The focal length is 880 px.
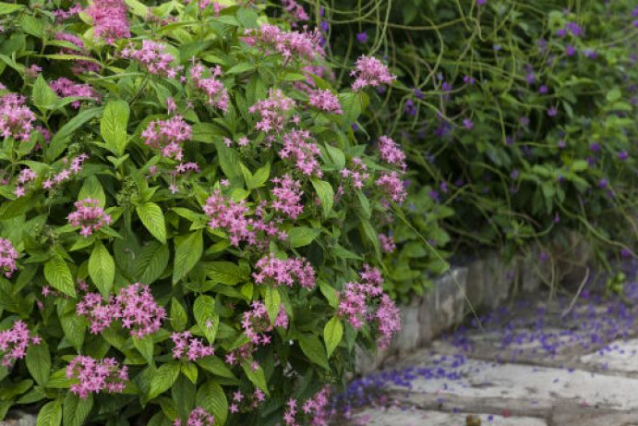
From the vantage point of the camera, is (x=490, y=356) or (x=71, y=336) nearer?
(x=71, y=336)

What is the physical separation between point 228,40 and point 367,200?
1.90 ft

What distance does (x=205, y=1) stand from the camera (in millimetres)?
2464

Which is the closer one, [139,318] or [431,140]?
[139,318]

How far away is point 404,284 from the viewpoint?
3638 millimetres

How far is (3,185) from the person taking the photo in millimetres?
2042

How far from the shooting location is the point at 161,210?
195 centimetres

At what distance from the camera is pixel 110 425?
2.10 metres

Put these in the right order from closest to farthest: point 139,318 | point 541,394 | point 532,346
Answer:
point 139,318, point 541,394, point 532,346

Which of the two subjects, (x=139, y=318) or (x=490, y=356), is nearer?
(x=139, y=318)

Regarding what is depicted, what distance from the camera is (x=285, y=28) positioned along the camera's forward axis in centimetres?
261

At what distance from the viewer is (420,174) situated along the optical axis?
4040mm

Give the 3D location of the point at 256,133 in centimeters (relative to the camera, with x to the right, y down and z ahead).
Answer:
(-16, -20, 218)

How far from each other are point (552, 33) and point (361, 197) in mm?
2304

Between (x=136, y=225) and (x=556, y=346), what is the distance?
7.77 feet

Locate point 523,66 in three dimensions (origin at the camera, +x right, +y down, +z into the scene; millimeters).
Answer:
(965, -691, 4159)

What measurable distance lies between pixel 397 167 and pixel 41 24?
1.07 meters

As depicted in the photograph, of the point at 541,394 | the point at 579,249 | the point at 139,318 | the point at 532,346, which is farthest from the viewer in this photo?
the point at 579,249

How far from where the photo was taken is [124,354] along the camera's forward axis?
6.67 feet

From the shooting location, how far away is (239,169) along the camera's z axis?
83.0 inches

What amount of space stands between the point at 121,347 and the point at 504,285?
294 centimetres

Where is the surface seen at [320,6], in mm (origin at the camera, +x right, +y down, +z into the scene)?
(7, -794, 3385)

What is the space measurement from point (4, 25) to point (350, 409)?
173 centimetres
